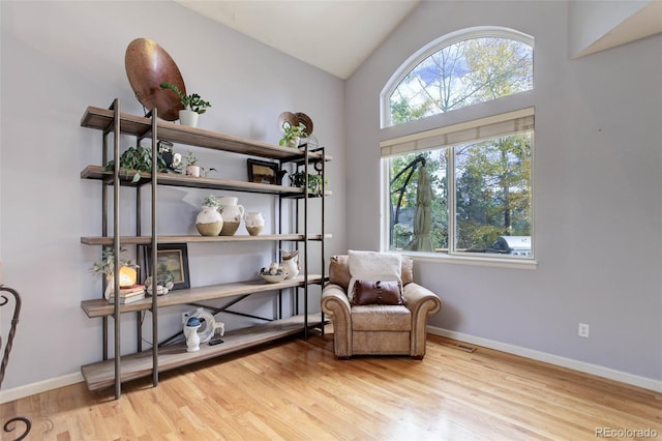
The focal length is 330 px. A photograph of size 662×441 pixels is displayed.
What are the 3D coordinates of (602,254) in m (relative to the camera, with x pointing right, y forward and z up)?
(2.09, 2.54, -0.26)

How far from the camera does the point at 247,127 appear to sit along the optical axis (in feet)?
11.0

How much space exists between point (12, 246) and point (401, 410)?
108 inches

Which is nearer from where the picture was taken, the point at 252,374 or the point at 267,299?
the point at 252,374

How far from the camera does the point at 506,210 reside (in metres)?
3.11

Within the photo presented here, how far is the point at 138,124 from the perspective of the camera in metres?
2.36

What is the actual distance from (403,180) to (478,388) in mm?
2300

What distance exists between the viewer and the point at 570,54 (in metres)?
2.66

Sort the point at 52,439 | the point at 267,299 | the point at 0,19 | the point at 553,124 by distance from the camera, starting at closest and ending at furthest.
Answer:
the point at 52,439 < the point at 0,19 < the point at 553,124 < the point at 267,299

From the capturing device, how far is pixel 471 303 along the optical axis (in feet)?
10.7

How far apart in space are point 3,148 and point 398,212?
349 centimetres

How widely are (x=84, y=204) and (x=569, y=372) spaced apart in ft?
12.9

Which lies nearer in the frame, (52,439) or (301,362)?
(52,439)

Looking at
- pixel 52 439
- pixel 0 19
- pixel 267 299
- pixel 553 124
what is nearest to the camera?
pixel 52 439

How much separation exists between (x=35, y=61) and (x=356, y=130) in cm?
310

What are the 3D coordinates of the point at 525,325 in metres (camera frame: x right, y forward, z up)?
(1.72, 2.92, -0.93)

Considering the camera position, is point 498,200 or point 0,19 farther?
point 498,200

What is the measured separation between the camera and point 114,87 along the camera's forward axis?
2.58 m

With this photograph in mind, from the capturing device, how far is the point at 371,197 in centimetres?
411

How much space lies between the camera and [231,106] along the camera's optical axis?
324 centimetres

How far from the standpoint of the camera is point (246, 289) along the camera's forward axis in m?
2.90

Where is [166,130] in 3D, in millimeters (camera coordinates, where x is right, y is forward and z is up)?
(-1256, 2516, 681)

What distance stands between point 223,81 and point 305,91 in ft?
3.45
